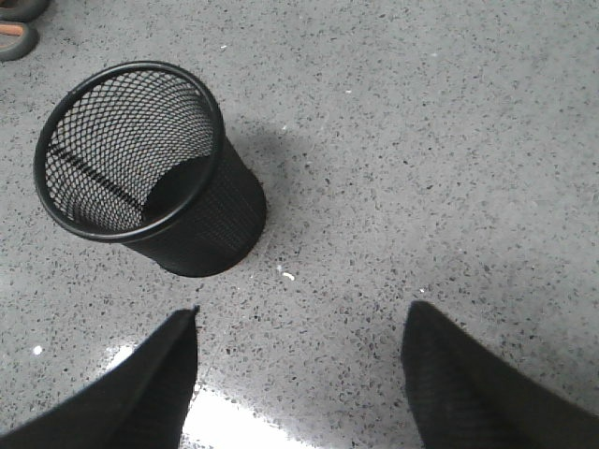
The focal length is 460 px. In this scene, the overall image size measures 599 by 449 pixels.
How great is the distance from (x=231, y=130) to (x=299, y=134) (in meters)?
0.047

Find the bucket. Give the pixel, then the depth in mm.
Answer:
[140, 168], 281 mm

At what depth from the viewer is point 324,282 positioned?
265 mm

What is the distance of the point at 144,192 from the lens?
11.44 inches

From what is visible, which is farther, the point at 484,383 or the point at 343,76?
the point at 343,76

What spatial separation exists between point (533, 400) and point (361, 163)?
225 mm

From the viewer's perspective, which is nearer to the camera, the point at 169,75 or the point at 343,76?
the point at 169,75

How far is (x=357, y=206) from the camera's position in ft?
0.911

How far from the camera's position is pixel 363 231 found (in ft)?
0.892

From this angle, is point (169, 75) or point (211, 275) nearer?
point (169, 75)

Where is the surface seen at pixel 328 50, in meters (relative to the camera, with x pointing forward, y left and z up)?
(0.321, -0.018, 0.115)

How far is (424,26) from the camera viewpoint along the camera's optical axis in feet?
1.036

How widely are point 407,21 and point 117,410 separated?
1.029 feet

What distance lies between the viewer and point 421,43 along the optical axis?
1.021ft

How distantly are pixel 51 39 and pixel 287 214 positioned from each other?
247mm

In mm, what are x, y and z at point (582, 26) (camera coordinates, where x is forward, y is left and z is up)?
(297, -180, 121)

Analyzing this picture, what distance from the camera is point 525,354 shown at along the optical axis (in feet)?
0.777

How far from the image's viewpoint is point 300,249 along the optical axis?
27.4 cm
